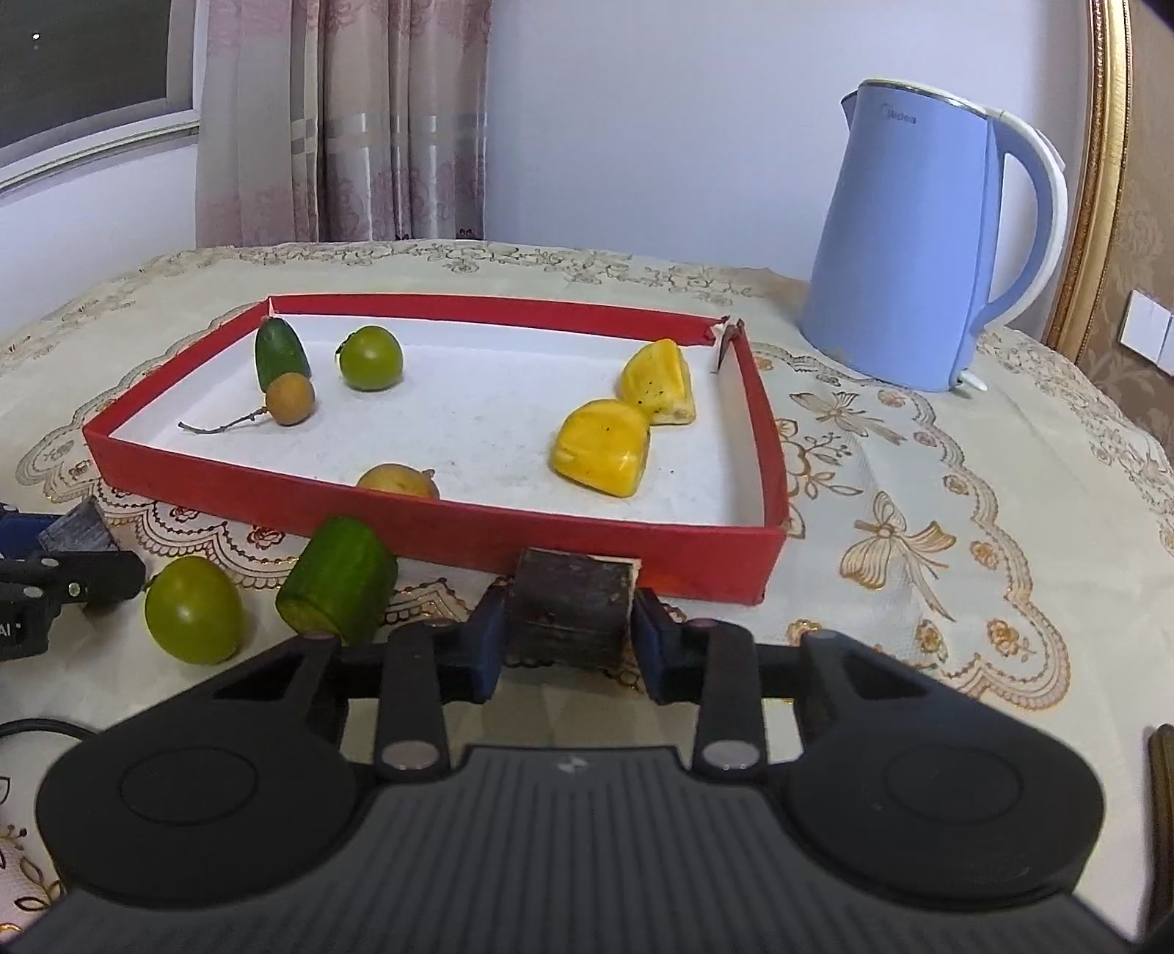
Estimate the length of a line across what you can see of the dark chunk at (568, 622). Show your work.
Real size ≈ 3.2 cm
Edge pixels: (564, 665), (576, 554)
Size in the image = √((576 − 564)² + (665 − 554)²) = 112 px
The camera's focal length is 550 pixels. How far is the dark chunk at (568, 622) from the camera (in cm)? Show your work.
Distance = focal length × real size ÷ size in the image = 550 × 3.2 ÷ 112 = 15.7 cm
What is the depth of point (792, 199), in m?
0.955
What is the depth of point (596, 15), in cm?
91.0
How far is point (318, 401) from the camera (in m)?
0.280
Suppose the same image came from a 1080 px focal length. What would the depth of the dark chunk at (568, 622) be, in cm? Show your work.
Distance = focal length × real size ÷ size in the image = 1080 × 3.2 ÷ 112 = 30.9 cm
